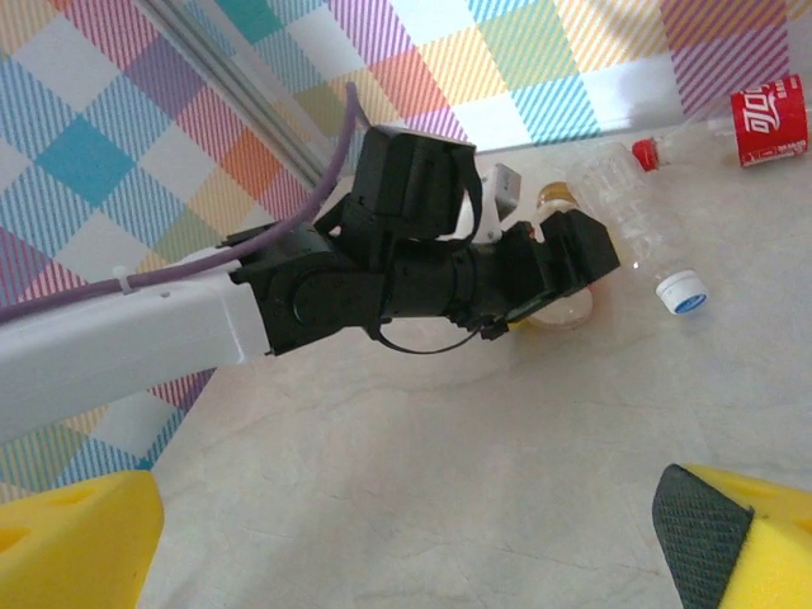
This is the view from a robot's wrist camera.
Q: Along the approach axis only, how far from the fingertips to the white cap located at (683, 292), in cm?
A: 27.3 cm
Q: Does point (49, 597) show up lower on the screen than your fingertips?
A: Yes
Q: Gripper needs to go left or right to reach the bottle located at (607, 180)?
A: Right
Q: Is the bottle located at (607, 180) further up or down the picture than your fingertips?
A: Up
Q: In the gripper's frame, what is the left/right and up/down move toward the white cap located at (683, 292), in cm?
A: 21.1 cm right, 8.3 cm down
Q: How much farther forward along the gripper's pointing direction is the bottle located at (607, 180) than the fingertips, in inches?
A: 15.0 in
